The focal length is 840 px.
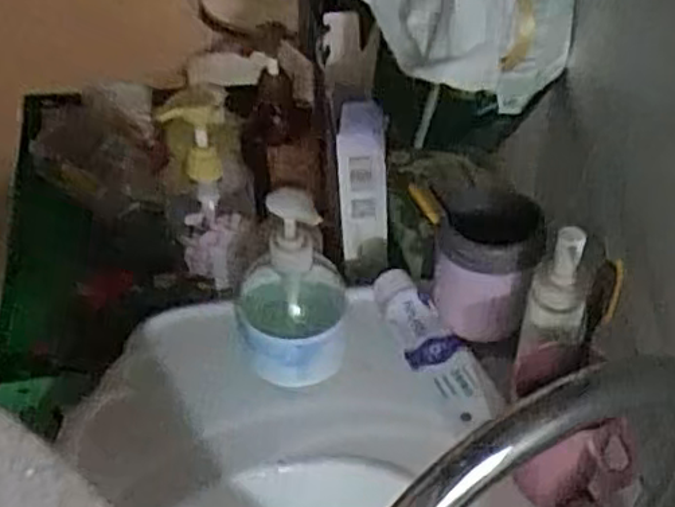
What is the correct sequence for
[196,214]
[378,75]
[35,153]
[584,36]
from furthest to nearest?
[35,153]
[196,214]
[378,75]
[584,36]

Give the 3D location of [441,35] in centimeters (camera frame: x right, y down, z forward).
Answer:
(7.0, -14.1, 56.5)

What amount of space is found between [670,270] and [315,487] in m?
0.366

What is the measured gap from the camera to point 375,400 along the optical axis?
26.96 inches

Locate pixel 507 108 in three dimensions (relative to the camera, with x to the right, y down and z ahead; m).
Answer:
(0.129, -0.108, 0.636)

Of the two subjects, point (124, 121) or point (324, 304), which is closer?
point (324, 304)

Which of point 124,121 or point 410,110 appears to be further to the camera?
point 124,121

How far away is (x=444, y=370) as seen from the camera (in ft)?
2.279

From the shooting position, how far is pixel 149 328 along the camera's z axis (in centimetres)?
73.0

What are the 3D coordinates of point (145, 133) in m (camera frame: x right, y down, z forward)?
(-0.233, -0.146, 1.120)

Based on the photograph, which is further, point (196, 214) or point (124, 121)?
point (124, 121)

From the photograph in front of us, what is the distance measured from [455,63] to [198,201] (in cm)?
29.4

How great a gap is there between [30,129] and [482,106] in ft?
2.046

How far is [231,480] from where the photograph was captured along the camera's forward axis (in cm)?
64.2

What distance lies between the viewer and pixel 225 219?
0.759m

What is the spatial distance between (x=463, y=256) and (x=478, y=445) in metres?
0.347

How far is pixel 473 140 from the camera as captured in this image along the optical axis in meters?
0.711

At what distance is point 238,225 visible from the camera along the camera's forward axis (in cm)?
75.3

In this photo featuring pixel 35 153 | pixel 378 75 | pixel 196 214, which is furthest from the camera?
pixel 35 153

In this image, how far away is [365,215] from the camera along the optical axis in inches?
32.39

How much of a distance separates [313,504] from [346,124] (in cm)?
32.5

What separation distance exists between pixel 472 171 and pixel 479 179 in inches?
0.42

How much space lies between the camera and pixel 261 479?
64.3 cm
